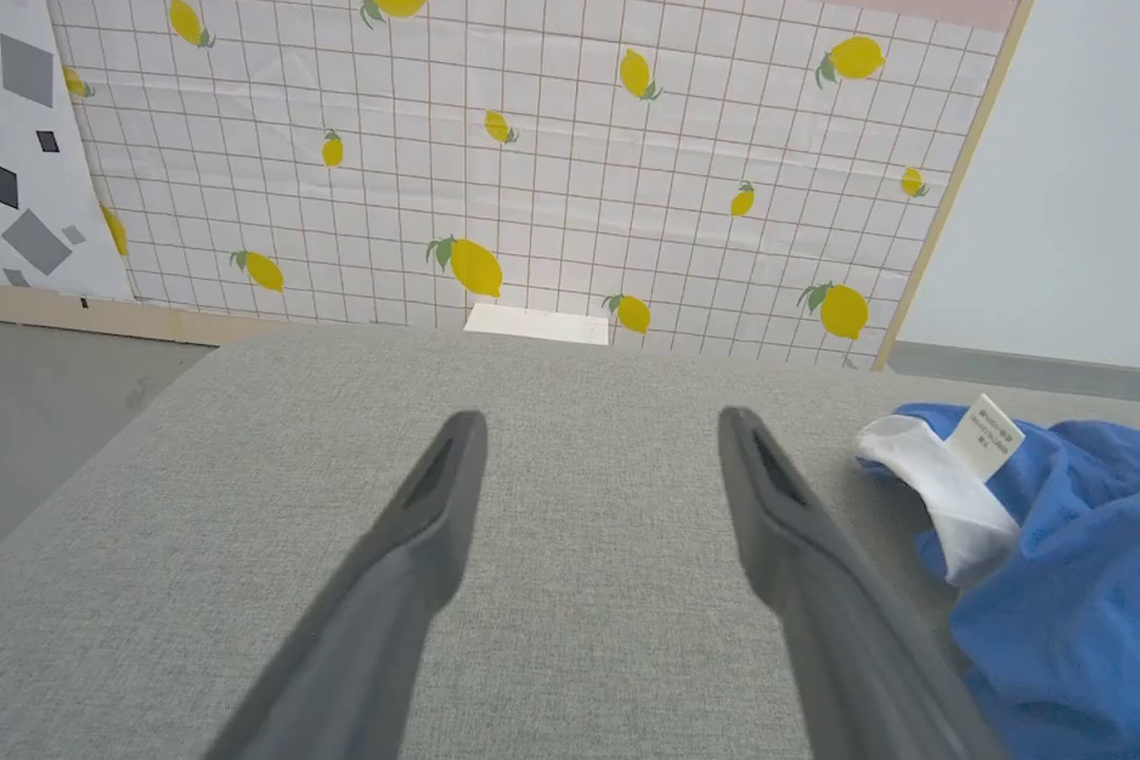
Prompt: I'm about to grab the small white sewn-in label at column 987, row 438. How wide is it? Roughly is fine. Spell it out.
Response: Two centimetres.

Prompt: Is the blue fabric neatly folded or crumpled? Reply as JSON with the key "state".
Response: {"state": "crumpled"}

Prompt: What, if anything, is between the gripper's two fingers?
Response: Nothing, they're empty.

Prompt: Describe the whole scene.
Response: Two dark grey gripper fingers reach out over a grey, fabric-like surface, with bunched blue fabric that has a white band and a small tag at the right. Behind the surface is a white sheet with a brown grid and yellow lemons printed on it. A pale wall is on the right, and part of a white sheet with grey and black squares shows on the left.

Prompt: What depth does the camera see the small white sewn-in label at column 987, row 438 at? Roughly is fine. Spell it out.
Response: Twenty-three centimetres.

